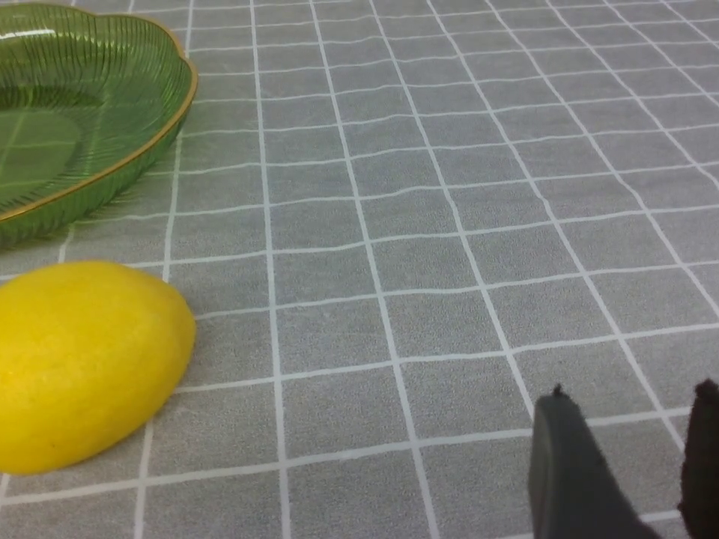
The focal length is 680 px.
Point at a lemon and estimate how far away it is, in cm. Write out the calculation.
Location: (59, 364)
Edge pixels: (7, 283), (101, 451)
Apparent size = √((101 − 7)² + (451 − 283)²) = 193 px
Real size ≈ 6.5 cm
Distance from the camera = focal length × real size ÷ apparent size = 680 × 6.5 ÷ 193 = 22.9 cm
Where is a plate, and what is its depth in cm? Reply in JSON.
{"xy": [36, 92], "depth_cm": 44.0}
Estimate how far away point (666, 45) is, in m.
0.500
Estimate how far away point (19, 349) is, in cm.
21.0
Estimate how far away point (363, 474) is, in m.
0.238
